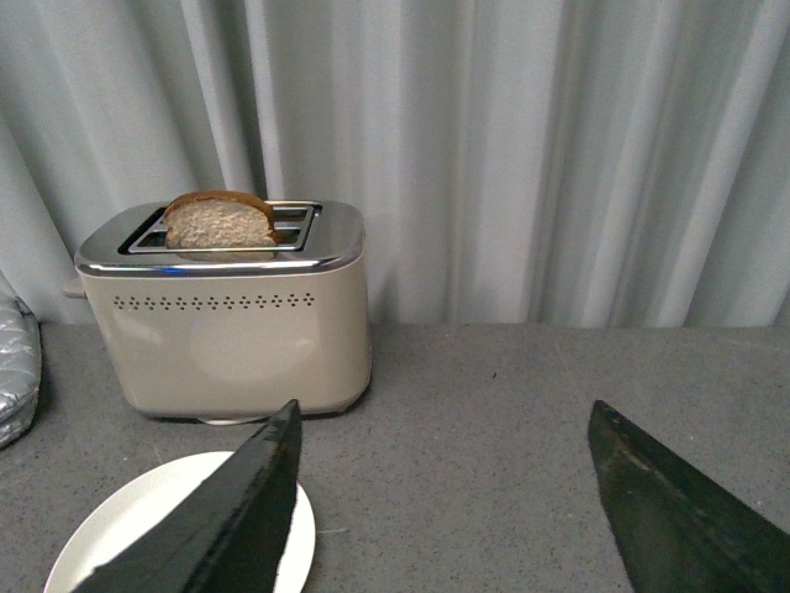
Compute the up-down displacement of the plate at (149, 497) from the gripper's pointing axis in the gripper frame. (Unit: inches) Just the number. Count up as positive.
Answer: -10.9
how far sideways is the plate from the tool tip
(Unit: inches) Just the number. Count right as positive.
Answer: -8.5
How far off are the gripper fingertips from the toaster, in inches? Just the number.
Answer: 14.5
The bread at (215, 219) closer than 6 inches to the fingertips? (yes/no)
Answer: no
I'd like the distance from the camera to the plate. (Unit: inches) Just the number.
Answer: 16.2
